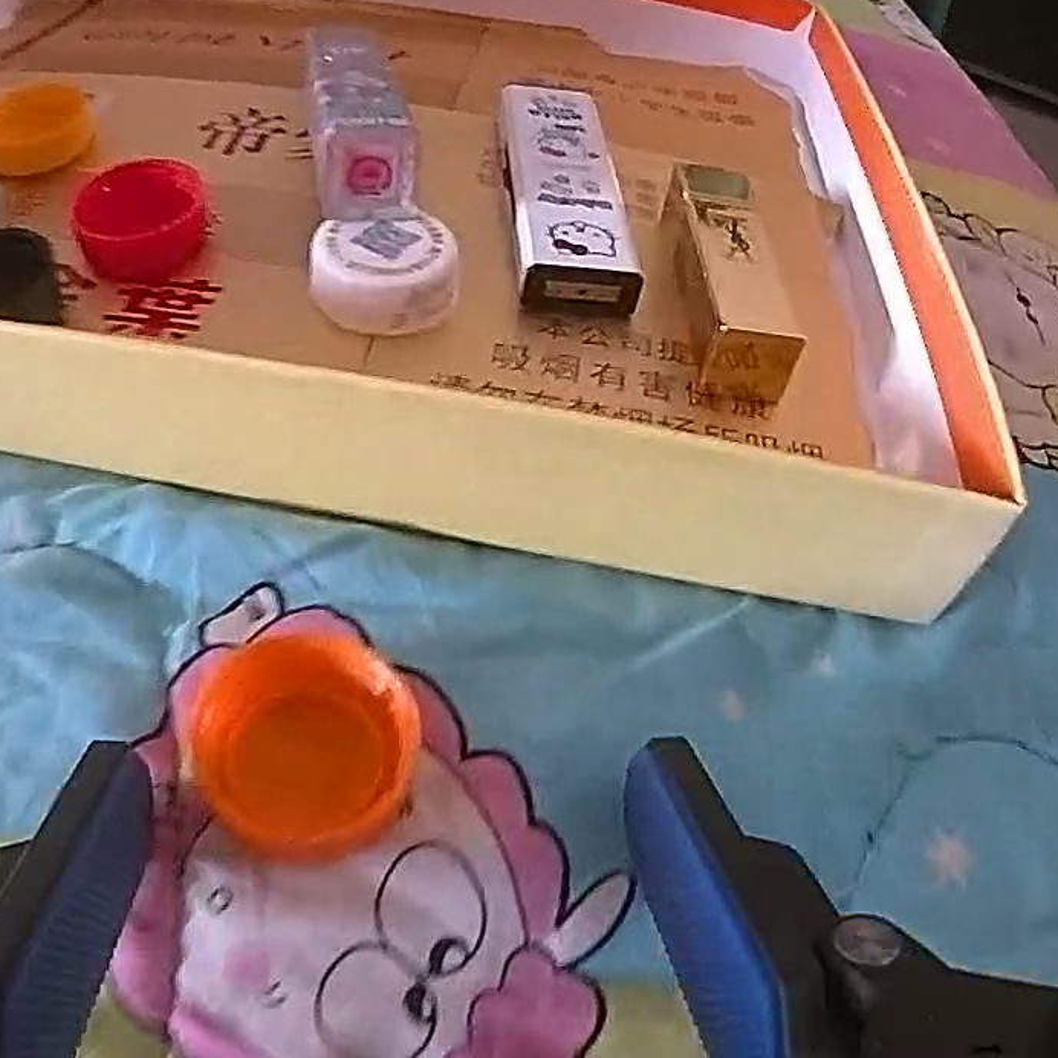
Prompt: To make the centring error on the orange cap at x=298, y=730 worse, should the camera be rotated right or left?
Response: Right

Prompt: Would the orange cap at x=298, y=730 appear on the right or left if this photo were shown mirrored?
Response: Right

